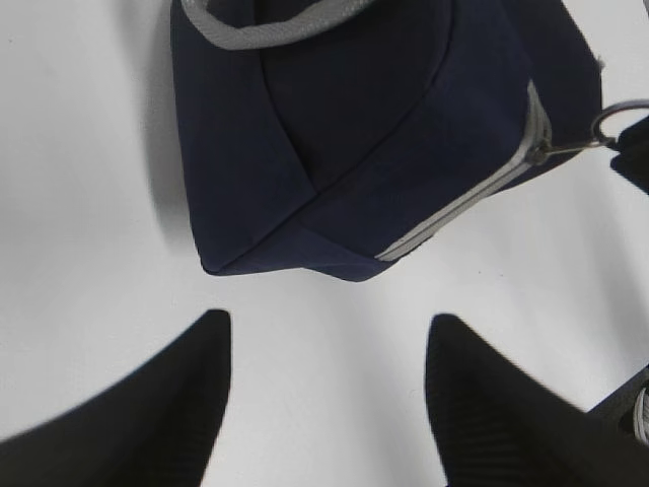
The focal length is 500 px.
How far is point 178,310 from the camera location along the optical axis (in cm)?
35.8

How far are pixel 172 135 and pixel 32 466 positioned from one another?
13.60 inches

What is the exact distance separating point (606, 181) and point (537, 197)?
121 mm

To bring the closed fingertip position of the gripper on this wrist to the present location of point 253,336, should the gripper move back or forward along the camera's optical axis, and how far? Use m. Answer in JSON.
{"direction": "forward", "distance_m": 0.258}

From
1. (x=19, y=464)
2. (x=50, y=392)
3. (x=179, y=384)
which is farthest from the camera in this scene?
(x=50, y=392)

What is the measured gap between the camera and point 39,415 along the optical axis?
0.31 meters

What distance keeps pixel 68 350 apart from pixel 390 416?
25.1cm

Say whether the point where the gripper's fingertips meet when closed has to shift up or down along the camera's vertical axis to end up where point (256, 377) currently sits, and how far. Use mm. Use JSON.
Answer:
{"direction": "down", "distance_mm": 81}

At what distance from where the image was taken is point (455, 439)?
10.0 cm

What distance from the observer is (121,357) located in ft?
1.10

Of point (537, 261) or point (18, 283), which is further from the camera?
point (537, 261)

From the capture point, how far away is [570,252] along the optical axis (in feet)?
1.78

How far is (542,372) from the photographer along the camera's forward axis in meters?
0.50

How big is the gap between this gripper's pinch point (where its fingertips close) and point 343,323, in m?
0.30

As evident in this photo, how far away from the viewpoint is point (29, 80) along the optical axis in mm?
343

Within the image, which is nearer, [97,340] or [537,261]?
[97,340]

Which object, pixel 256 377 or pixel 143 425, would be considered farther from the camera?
pixel 256 377

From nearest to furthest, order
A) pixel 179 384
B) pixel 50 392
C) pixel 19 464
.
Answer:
pixel 19 464
pixel 179 384
pixel 50 392

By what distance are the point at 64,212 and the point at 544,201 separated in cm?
45.7

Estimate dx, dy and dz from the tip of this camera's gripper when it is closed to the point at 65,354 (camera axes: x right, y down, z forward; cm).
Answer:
(-16.8, 5.0, 20.2)

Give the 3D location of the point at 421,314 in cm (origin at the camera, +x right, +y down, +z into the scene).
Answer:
(8.7, 7.9, 44.9)

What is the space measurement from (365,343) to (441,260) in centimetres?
11.3

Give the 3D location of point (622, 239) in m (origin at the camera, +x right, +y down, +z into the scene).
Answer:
(0.346, 0.016, 0.585)

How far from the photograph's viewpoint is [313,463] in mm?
381

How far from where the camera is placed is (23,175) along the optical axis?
331 millimetres

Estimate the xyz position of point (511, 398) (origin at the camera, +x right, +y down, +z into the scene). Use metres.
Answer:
(0.030, 0.028, 0.081)

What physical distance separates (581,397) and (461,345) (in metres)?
0.50
